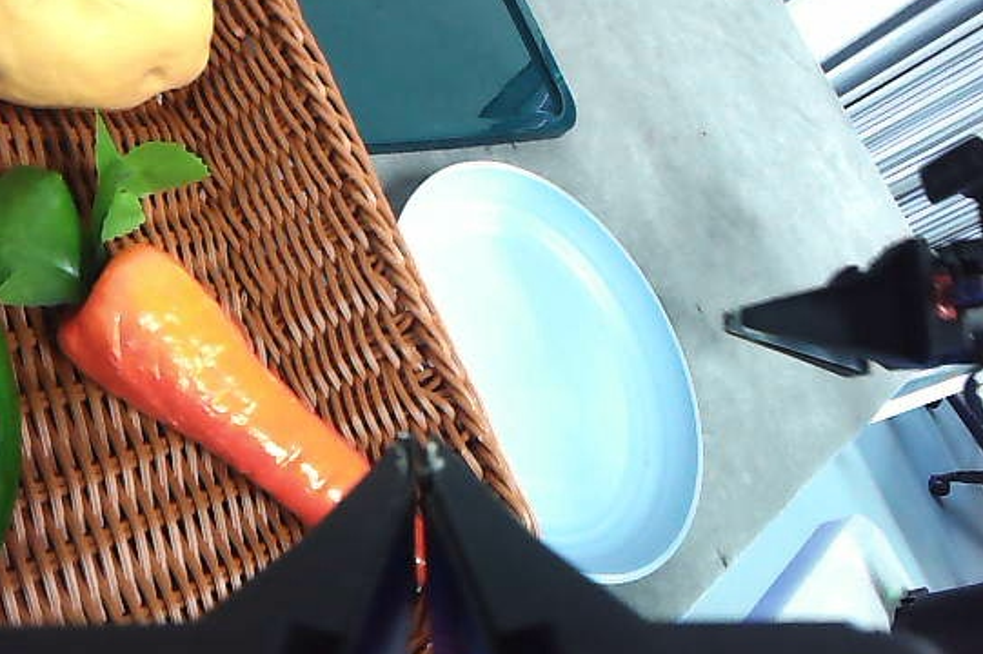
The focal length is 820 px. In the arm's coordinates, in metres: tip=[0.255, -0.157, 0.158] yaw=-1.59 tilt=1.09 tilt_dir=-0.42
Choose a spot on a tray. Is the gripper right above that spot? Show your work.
Tray: pixel (386, 13)
Spot straight below the gripper: (113, 631)
Offset right in the image ≈ 0.078 m
Offset up in the image ≈ 0.319 m
Image right, in the arm's axes = (cos(yaw), sin(yaw)) = (cos(-1.59), sin(-1.59)) = (-0.019, -1.000)
Image up, in the arm's axes = (-sin(yaw), cos(yaw)) = (1.000, -0.019)
Move = offset right × image right + offset up × image up = 0.078 × (-0.019, -1.000) + 0.319 × (1.000, -0.019) = (0.318, -0.084) m
Goal = tip + move = (0.255, -0.157) + (0.318, -0.084) = (0.573, -0.241) m
Length of the move = √(0.318² + (-0.084)²) = 0.329 m
Lined up (within 0.02 m)? 0.329 ≥ 0.02, so no
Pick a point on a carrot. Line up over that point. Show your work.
Carrot: pixel (215, 389)
Spot straight below the gripper: (113, 631)
Offset right in the image ≈ 0.002 m
Offset up in the image ≈ 0.056 m
Image right, in the arm's axes = (cos(yaw), sin(yaw)) = (cos(-1.59), sin(-1.59)) = (-0.019, -1.000)
Image up, in the arm's axes = (-sin(yaw), cos(yaw)) = (1.000, -0.019)
Move = offset right × image right + offset up × image up = 0.002 × (-0.019, -1.000) + 0.056 × (1.000, -0.019) = (0.056, -0.003) m
Goal = tip + move = (0.255, -0.157) + (0.056, -0.003) = (0.311, -0.160) m
Length of the move = √(0.056² + (-0.003)²) = 0.056 m
Already lined up (within 0.02 m)? 0.056 ≥ 0.02, so no
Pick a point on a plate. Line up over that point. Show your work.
Plate: pixel (553, 369)
Spot straight below the gripper: (113, 631)
Offset right in the image ≈ 0.188 m
Offset up in the image ≈ 0.144 m
Image right, in the arm's axes = (cos(yaw), sin(yaw)) = (cos(-1.59), sin(-1.59)) = (-0.019, -1.000)
Image up, in the arm's axes = (-sin(yaw), cos(yaw)) = (1.000, -0.019)
Move = offset right × image right + offset up × image up = 0.188 × (-0.019, -1.000) + 0.144 × (1.000, -0.019) = (0.140, -0.191) m
Goal = tip + move = (0.255, -0.157) + (0.140, -0.191) = (0.395, -0.348) m
Length of the move = √(0.140² + (-0.191)²) = 0.237 m
Already lined up (within 0.02 m)? 0.237 ≥ 0.02, so no
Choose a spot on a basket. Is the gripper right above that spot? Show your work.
Basket: pixel (280, 226)
Spot straight below the gripper: (113, 631)
Offset right in the image ≈ 0.021 m
Offset up in the image ≈ 0.133 m
Image right, in the arm's axes = (cos(yaw), sin(yaw)) = (cos(-1.59), sin(-1.59)) = (-0.019, -1.000)
Image up, in the arm's axes = (-sin(yaw), cos(yaw)) = (1.000, -0.019)
Move = offset right × image right + offset up × image up = 0.021 × (-0.019, -1.000) + 0.133 × (1.000, -0.019) = (0.133, -0.024) m
Goal = tip + move = (0.255, -0.157) + (0.133, -0.024) = (0.388, -0.181) m
Length of the move = √(0.133² + (-0.024)²) = 0.135 m
Lined up (within 0.02 m)? 0.135 ≥ 0.02, so no
